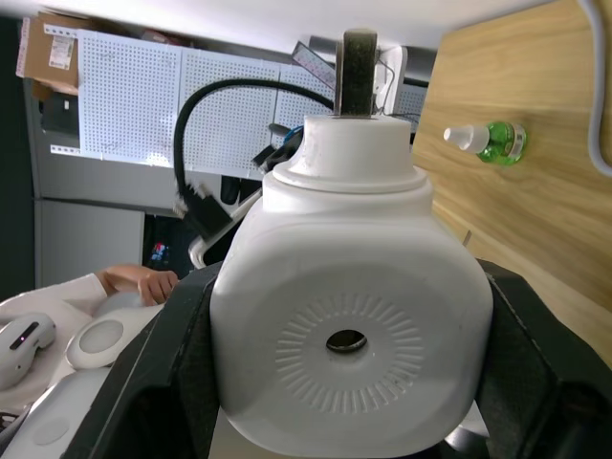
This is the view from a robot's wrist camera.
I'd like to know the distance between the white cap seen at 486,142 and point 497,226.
Close to 9.3 cm.
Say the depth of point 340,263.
I'd say 6.7 cm.
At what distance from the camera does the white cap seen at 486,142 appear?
It's about 39.2 cm away.
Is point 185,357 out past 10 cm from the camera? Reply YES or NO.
NO
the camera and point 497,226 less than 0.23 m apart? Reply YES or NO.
NO
